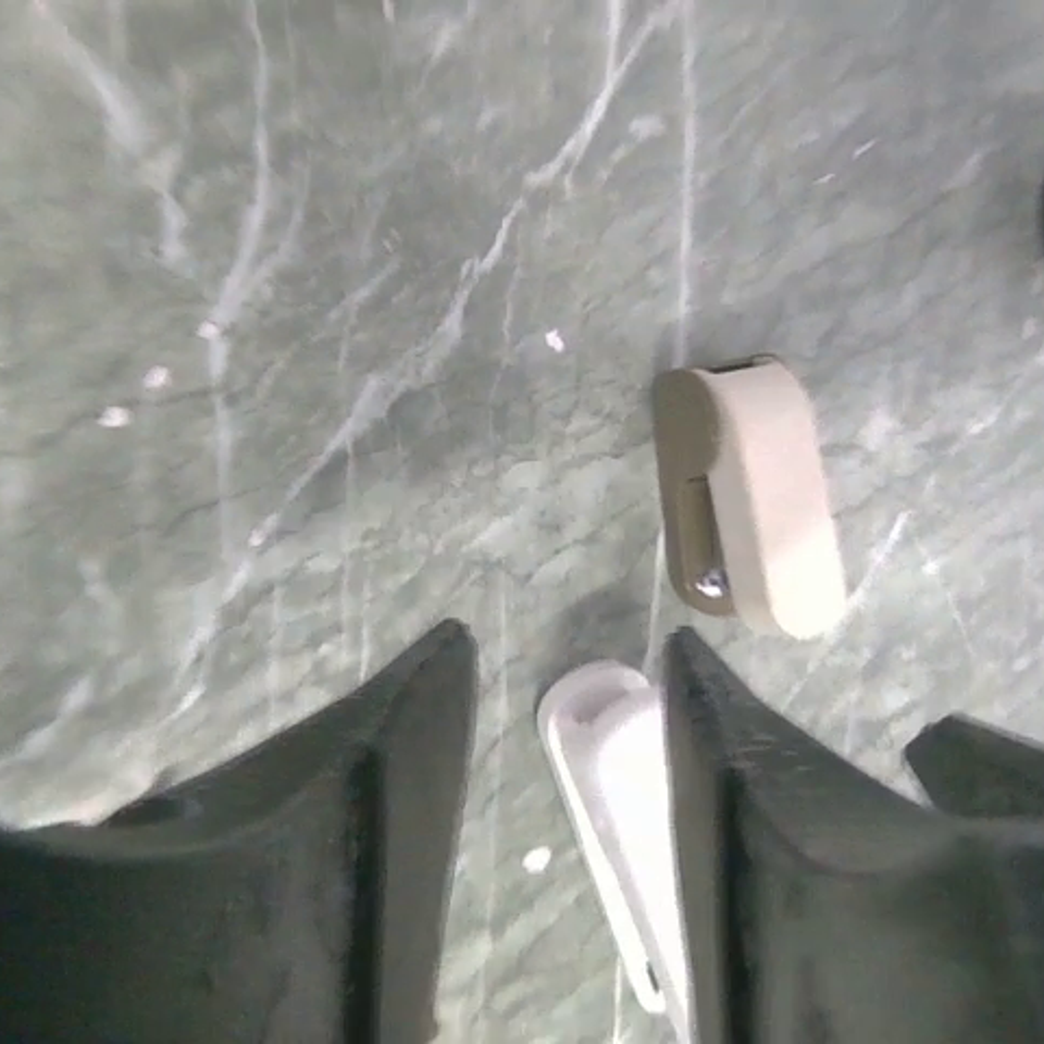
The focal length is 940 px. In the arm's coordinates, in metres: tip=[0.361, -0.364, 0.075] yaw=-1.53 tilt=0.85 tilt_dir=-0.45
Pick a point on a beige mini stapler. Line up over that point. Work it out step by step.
Beige mini stapler: at (744, 501)
Where the gripper would land: (425, 555)
Error right in the picture ~ 0.063 m
Error up in the picture ~ 0.013 m
Picture right, in the arm's axes = (cos(yaw), sin(yaw)) = (cos(-1.53), sin(-1.53)) = (0.041, -0.999)
Picture up, in the arm's axes = (-sin(yaw), cos(yaw)) = (0.999, 0.041)
Move = error right * picture right + error up * picture up = 0.063 * (0.041, -0.999) + 0.013 * (0.999, 0.041) = (0.016, -0.062) m
Target = tip + move = (0.361, -0.364) + (0.016, -0.062) = (0.377, -0.426) m
Length of the move = sqrt(0.016**2 + (-0.062)**2) = 0.064 m
Lined up already (within 0.02 m)? 0.064 >= 0.02, so no
